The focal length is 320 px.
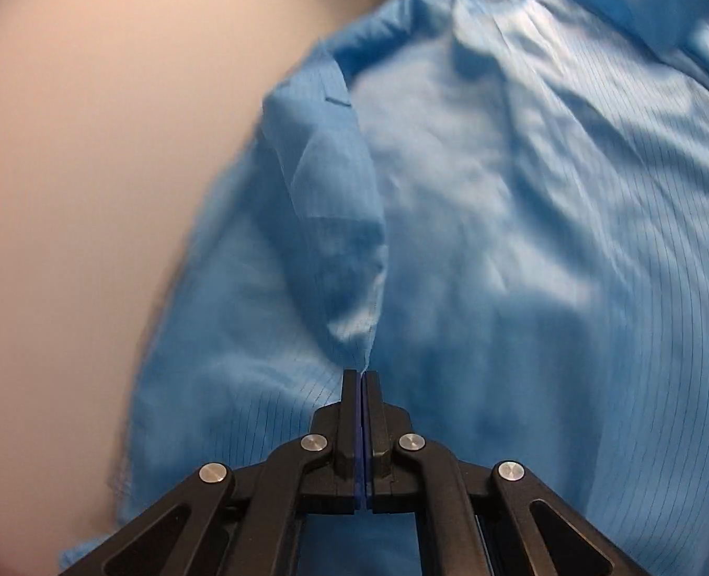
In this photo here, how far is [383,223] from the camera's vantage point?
154mm

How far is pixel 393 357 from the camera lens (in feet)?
0.429

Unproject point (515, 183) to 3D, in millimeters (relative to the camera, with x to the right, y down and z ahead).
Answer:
(76, -49, 132)

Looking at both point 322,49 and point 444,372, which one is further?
point 322,49

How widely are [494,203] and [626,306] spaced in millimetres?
75

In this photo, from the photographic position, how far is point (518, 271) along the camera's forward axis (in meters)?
0.117

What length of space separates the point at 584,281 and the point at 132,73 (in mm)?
462

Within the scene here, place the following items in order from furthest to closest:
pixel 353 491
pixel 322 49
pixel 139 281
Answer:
pixel 139 281, pixel 322 49, pixel 353 491

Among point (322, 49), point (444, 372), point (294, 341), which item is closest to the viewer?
point (444, 372)

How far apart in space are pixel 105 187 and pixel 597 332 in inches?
17.09

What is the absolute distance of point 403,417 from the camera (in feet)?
0.295

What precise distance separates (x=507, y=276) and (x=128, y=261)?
0.385m

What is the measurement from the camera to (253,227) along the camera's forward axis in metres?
0.204

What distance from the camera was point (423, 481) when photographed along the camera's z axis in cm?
6.3

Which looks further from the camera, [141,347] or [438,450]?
[141,347]

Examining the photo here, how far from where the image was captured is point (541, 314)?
10.4cm

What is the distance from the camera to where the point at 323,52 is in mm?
259

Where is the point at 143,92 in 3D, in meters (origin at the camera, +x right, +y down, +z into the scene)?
(-0.256, -0.237, 0.272)

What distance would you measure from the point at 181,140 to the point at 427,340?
0.384 m

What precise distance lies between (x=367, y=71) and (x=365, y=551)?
0.356m

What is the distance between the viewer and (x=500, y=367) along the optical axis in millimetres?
107

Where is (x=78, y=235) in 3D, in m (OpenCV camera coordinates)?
(-0.309, -0.059, 0.258)

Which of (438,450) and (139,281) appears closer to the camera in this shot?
(438,450)
